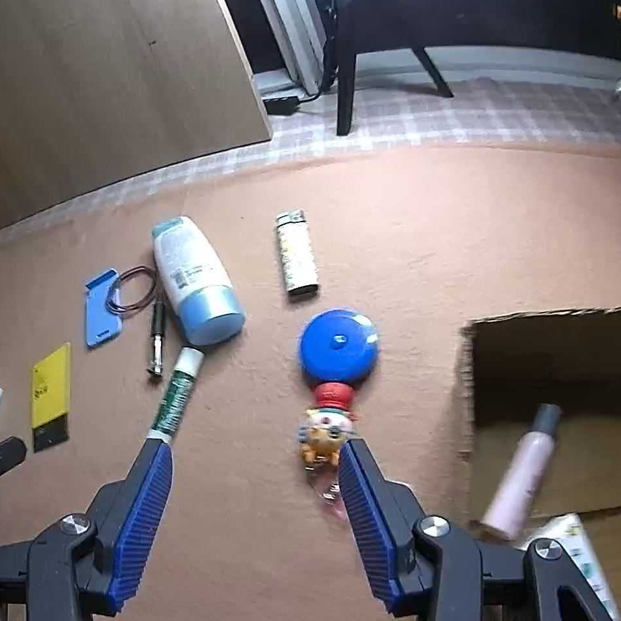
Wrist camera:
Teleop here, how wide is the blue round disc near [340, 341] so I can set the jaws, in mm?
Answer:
48 mm
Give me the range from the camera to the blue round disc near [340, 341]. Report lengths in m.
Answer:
0.241 m
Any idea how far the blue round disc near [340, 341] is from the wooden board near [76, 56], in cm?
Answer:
41.9 cm
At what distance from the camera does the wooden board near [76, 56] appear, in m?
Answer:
0.333 m
